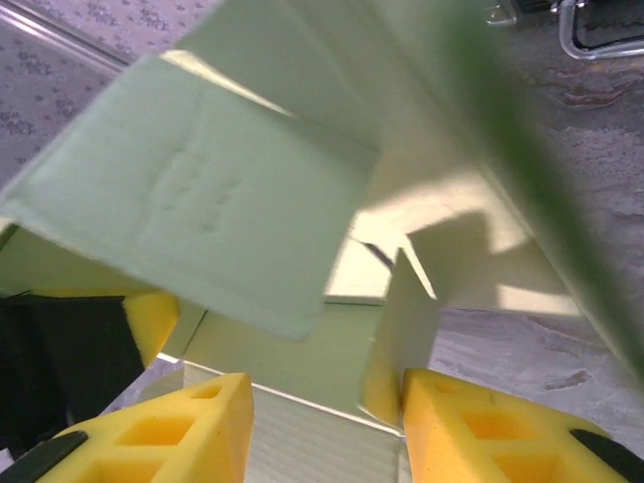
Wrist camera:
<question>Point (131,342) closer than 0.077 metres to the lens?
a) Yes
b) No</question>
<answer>b</answer>
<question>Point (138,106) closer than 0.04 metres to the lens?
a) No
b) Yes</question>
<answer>a</answer>
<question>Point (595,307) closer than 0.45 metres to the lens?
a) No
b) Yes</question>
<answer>b</answer>
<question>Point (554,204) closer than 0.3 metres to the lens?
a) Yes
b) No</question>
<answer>a</answer>
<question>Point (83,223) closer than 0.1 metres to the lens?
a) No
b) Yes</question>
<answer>b</answer>
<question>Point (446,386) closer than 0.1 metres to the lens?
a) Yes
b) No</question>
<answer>a</answer>
